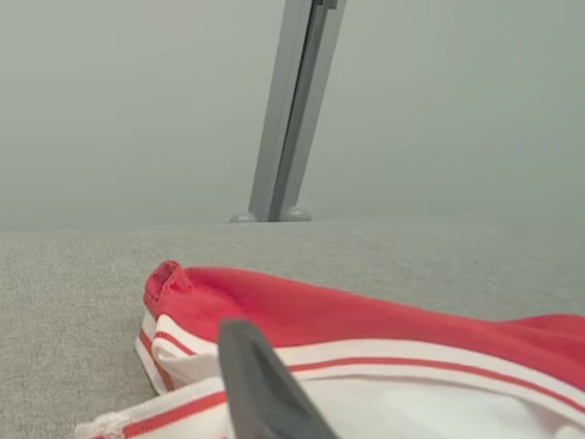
Measure the straight-line distance from pixel 170,384 to pixel 582,283. I need it in centimetres. Leave out the unit.
27.8
how far between pixel 313,133 and pixel 463,142
I need it in centimetres. Leave out the unit.
19.7
How far back from the lens is pixel 463,142 (centimetres)? Leave out the unit.
82.8
Please give distance of pixel 192,29 from pixel 469,104. I need it in centimetres. Leave out the unit.
35.6
Let me know whether pixel 582,283 is farther from the camera than 80 cm. (yes/no)
no
Tell me if pixel 313,133 is farther away than pixel 170,384. (yes/no)
yes
